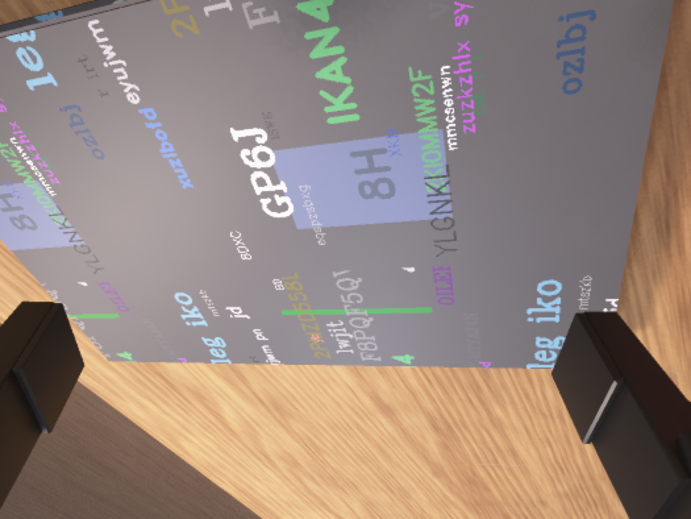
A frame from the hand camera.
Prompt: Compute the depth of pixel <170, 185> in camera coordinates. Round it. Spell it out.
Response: Fifteen centimetres

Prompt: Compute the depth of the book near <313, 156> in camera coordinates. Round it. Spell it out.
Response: Thirteen centimetres

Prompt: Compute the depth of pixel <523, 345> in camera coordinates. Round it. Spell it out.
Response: Seventeen centimetres

